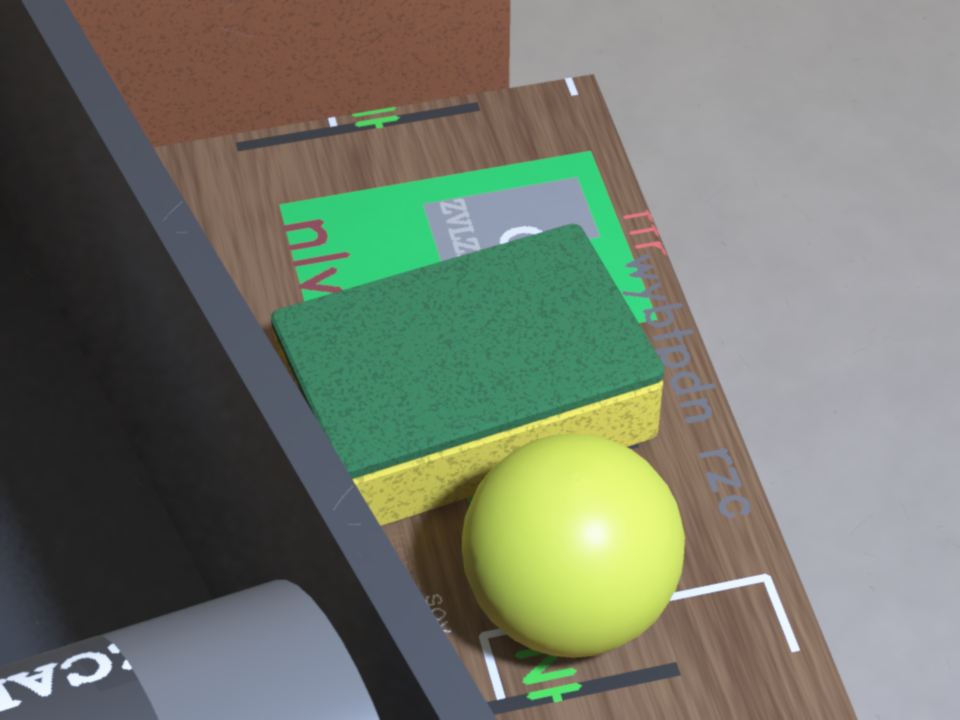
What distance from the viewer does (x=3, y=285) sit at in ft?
2.56

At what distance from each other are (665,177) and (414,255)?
121.8 centimetres

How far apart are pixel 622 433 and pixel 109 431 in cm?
16.9

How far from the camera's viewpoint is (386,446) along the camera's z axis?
0.69m

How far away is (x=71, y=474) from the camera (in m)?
0.73

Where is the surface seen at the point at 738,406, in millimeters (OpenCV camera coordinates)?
(210, 38, 1821)

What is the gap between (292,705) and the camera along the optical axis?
17.08 inches

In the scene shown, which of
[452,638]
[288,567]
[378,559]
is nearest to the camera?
[378,559]

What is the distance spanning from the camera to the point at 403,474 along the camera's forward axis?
69.9cm

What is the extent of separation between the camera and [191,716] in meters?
0.43

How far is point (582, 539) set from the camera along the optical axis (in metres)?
0.64

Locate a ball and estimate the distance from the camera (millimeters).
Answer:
[573, 545], 638 millimeters

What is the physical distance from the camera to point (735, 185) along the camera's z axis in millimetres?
1984

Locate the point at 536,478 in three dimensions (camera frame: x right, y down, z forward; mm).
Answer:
(16, 34, 648)

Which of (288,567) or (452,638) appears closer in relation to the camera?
(288,567)

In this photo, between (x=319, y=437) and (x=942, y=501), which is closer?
(x=319, y=437)

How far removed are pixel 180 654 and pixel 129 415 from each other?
28.2 centimetres

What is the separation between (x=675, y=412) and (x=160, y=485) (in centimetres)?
17.2
